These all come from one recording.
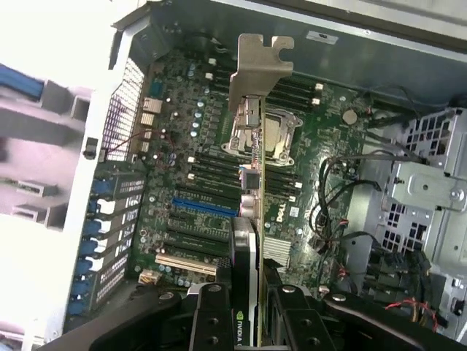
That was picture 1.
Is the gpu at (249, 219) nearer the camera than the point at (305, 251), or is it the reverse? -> The gpu at (249, 219).
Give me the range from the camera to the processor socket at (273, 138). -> Approx. 15.5 inches.
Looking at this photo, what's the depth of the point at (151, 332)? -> Approx. 3.5 inches.
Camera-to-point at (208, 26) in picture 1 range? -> Approx. 12.4 inches.
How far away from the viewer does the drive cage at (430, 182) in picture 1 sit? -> Approx. 12.7 inches.
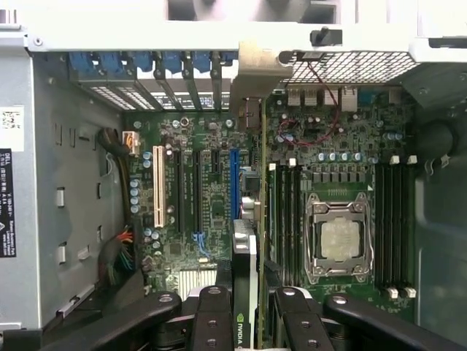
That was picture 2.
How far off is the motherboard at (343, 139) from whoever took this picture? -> Approx. 12.7 inches.
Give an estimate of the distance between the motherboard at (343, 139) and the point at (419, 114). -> Approx. 3.4 inches.
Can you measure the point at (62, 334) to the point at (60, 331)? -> Approx. 0.1 inches.
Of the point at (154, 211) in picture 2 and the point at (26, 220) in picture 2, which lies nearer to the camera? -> The point at (26, 220) in picture 2.
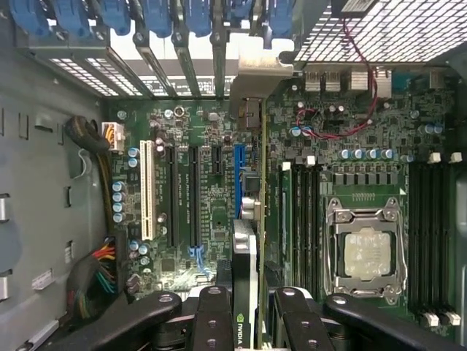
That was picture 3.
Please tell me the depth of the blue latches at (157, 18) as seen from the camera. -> Approx. 5.4 inches.
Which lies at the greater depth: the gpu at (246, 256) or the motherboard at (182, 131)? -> The motherboard.
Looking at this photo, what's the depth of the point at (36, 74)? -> Approx. 6.5 inches.
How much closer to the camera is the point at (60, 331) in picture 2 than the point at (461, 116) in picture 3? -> 3.3 inches.
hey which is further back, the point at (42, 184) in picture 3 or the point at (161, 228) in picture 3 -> The point at (161, 228) in picture 3.
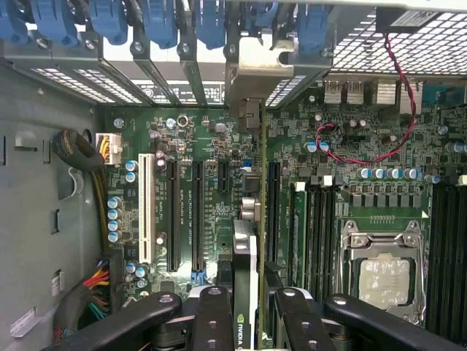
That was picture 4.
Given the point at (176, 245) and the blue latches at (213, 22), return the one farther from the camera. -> The point at (176, 245).
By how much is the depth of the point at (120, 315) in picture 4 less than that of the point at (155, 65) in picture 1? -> 11.1 inches.
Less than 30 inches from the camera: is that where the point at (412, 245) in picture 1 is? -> Yes.
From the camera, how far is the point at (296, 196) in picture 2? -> Approx. 12.6 inches.
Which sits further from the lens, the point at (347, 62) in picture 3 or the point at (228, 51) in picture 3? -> The point at (347, 62) in picture 3.
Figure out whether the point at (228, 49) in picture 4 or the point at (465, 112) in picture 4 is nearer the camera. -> The point at (228, 49) in picture 4.
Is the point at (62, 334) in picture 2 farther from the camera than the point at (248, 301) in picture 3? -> Yes.
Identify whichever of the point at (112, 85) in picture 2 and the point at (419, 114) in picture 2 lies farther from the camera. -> The point at (419, 114) in picture 2.
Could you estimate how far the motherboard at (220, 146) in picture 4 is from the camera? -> Approx. 9.3 inches.
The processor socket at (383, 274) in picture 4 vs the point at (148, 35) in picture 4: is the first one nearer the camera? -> No.
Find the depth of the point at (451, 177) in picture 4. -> Approx. 9.0 inches.
